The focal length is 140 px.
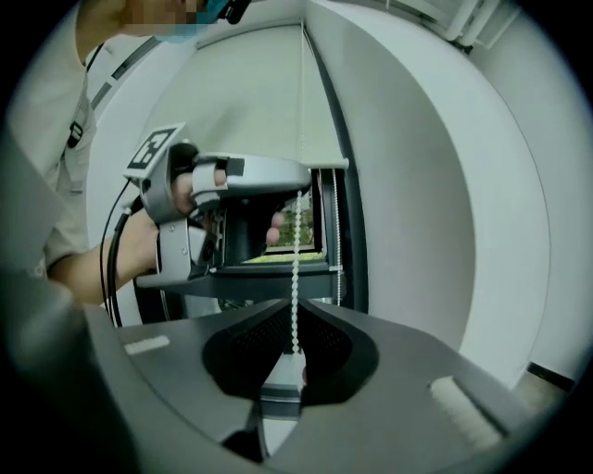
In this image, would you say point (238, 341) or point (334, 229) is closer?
point (238, 341)

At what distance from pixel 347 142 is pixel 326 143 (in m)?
0.064

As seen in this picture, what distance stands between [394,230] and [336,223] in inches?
5.97

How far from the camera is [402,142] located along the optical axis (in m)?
0.134

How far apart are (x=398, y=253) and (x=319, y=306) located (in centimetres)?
16.1

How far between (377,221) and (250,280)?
0.318m

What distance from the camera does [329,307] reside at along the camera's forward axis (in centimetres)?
8.8

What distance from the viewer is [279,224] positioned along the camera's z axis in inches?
5.80

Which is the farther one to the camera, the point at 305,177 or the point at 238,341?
the point at 305,177

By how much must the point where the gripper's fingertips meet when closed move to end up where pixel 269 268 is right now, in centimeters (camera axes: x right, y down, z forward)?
(-6.1, 3.0, 22.8)

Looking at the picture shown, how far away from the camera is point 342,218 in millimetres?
331

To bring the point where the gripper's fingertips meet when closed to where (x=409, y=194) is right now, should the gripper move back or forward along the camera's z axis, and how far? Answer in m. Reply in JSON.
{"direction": "forward", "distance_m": 0.038}

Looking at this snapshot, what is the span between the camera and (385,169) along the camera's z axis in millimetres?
187

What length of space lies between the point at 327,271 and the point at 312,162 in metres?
0.256

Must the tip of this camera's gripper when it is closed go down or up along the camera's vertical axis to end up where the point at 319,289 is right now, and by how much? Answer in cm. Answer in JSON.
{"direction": "down", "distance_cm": 8.4}

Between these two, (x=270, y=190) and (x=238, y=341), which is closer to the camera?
(x=238, y=341)

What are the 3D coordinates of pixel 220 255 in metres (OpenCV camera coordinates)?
(-0.082, 0.022, 0.137)

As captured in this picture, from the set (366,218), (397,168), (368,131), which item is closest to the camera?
(397,168)

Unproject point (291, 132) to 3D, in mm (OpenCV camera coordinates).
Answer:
(-13, -241, 289)

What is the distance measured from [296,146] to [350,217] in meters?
0.198

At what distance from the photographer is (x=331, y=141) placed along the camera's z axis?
28.5 centimetres

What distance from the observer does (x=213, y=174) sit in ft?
0.327

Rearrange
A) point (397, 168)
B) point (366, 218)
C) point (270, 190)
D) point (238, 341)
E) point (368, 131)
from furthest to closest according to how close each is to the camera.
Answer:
point (366, 218) → point (368, 131) → point (397, 168) → point (270, 190) → point (238, 341)

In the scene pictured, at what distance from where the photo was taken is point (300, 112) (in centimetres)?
29.4

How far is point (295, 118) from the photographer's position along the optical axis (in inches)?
11.50

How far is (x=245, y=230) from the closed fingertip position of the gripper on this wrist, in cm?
8.4

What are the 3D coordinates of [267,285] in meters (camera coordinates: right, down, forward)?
(-0.074, 0.129, 0.336)
